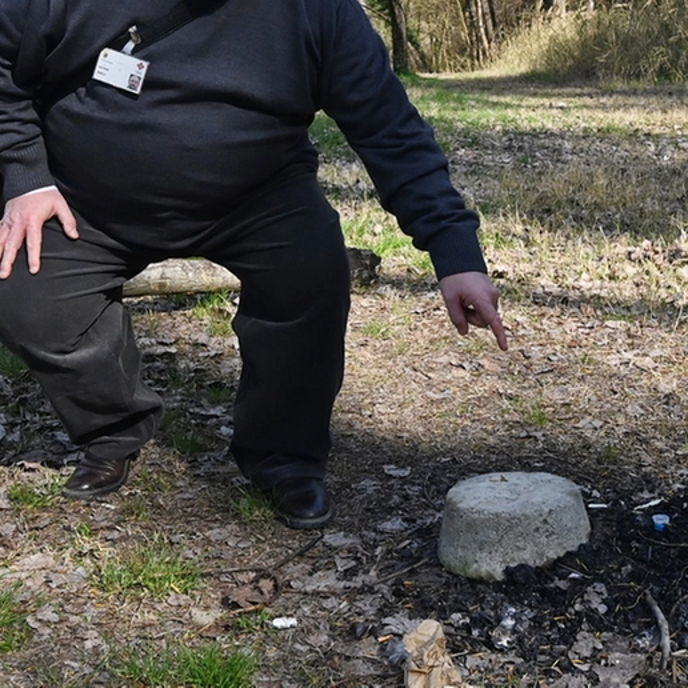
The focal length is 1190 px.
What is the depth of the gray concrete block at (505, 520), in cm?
295.3
